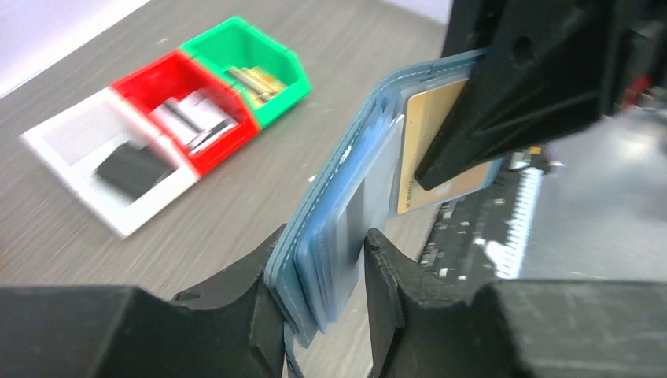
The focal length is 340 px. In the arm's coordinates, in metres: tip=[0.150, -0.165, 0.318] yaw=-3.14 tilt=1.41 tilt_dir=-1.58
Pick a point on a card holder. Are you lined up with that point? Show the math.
Card holder: at (285, 279)
Where the gripper would land if lowered straight down: (327, 231)
Offset right in the image ≈ -0.014 m
Offset up in the image ≈ -0.033 m
Image right, in the arm's axes = (cos(yaw), sin(yaw)) = (cos(-3.14), sin(-3.14)) = (-1.000, -0.002)
Image up, in the arm's axes = (-sin(yaw), cos(yaw)) = (0.002, -1.000)
Move = offset right × image right + offset up × image up = -0.014 × (-1.000, -0.002) + (-0.033) × (0.002, -1.000) = (0.014, 0.033) m
Goal = tip + move = (0.150, -0.165) + (0.014, 0.033) = (0.164, -0.132) m
Distance to move = √(0.014² + 0.033²) = 0.036 m
Lined up (within 0.02 m)? 0.036 ≥ 0.02, so no
